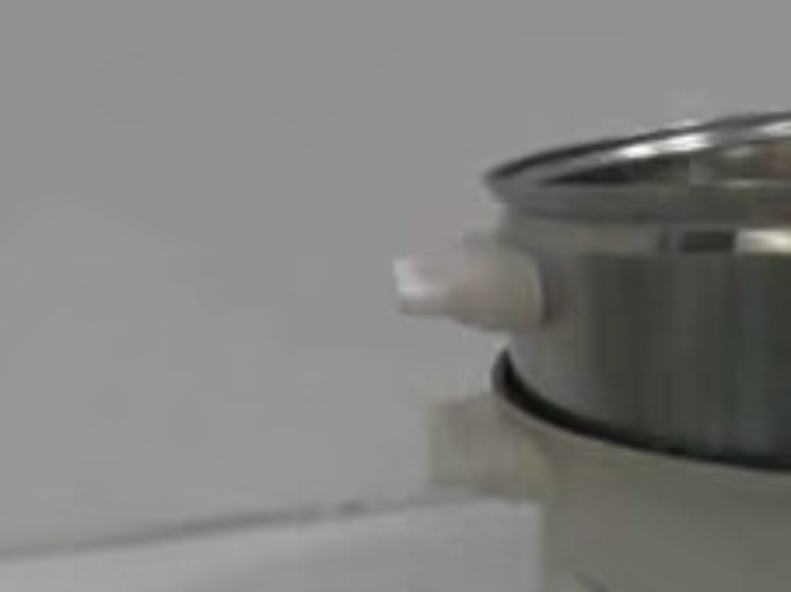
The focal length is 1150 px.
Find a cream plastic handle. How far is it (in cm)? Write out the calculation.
Pixel: (488, 457)
Endpoints: (481, 492), (499, 400)
Size in pixels = √((499 - 481)² + (492 - 400)²) = 94 px
True size ≈ 3.5 cm
Distance = focal length · true size / size in pixels = 1150 · 3.5 / 94 = 42.8 cm
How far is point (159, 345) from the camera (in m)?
0.699
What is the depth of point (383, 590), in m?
0.614
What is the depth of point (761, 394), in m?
0.297
